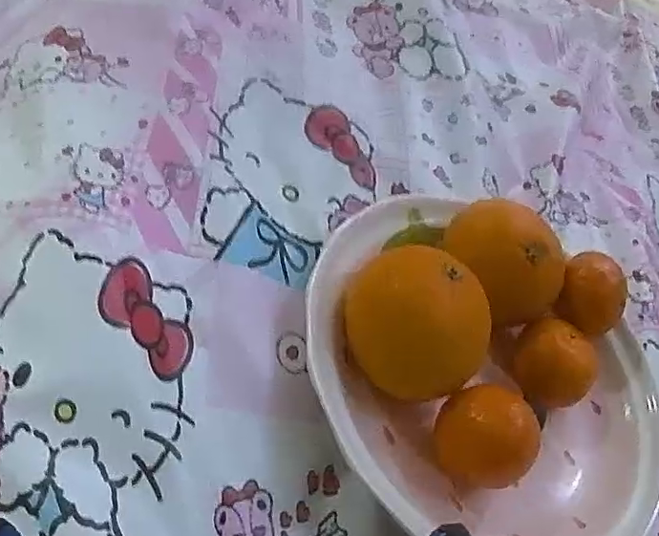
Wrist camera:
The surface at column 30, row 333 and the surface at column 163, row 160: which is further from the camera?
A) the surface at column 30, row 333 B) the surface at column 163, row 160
B
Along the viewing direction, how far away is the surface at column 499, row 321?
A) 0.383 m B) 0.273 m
B
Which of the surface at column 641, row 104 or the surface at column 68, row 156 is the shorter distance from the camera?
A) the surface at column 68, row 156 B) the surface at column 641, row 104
A
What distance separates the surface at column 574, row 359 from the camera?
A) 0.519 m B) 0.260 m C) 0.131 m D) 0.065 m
B
